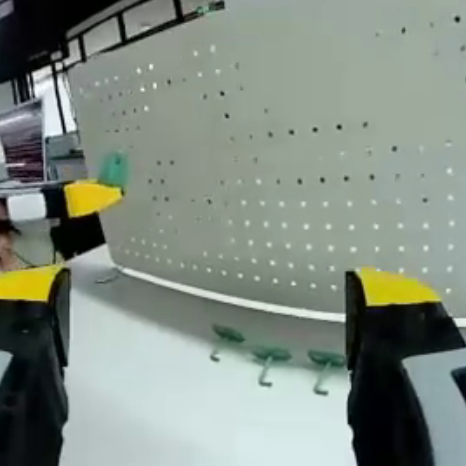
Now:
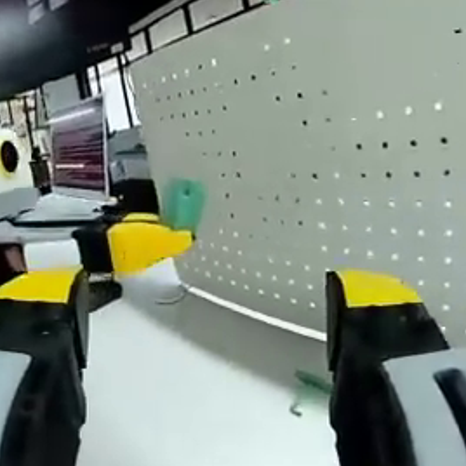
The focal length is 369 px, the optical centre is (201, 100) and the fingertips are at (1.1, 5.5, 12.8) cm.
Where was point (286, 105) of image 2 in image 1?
[211, 102]
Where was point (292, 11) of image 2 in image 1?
[223, 22]
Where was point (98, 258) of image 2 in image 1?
[58, 206]
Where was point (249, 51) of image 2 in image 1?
[180, 56]
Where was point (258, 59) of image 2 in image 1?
[188, 64]
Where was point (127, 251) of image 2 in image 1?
[78, 200]
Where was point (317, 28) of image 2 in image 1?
[245, 37]
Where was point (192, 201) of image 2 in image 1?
[121, 168]
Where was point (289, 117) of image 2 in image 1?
[208, 112]
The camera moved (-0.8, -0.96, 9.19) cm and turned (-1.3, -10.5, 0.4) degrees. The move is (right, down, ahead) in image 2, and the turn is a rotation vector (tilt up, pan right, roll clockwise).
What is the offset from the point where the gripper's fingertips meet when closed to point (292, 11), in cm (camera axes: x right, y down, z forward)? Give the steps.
Same point in image 1: (223, 22)
Lens distortion: too large to triangulate
Depth by eye ≈ 32.2 cm
Right of the camera ≈ 8.4 cm
Down from the camera ≈ -8.1 cm
From the fingertips = (right, down, depth) - fingertips = (8.4, -8.1, 32.2) - (1.1, 5.5, 12.8) = (7.3, -13.6, 19.4) cm
Between the fingers? no
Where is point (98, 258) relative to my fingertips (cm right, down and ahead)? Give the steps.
Same point in image 1: (58, 206)
Lens distortion: significant, but it mostly cancels in the depth
Corrected for the turn = (58, 206) rotated by (1.3, 10.5, -0.4) degrees = (133, 193)
Shift in y = 193 - 258 = -65 px
Pixels from centre = 193 - 100 = 93 px
Depth = (focal length * move down - pixels from centre * move ahead) / shift = (369 * (-0.96) - 93 * 9.19) / (-65) = (-354.24 - 854.67) / (-65) = -1208.91 / (-65) = 18.6 cm
Right of the camera ≈ -5.7 cm
Down from the camera ≈ 8.8 cm
From the fingertips = (right, down, depth) - fingertips = (-5.7, 8.8, 18.6) - (1.1, 5.5, 12.8) = (-6.8, 3.3, 5.8) cm
Between the fingers? no
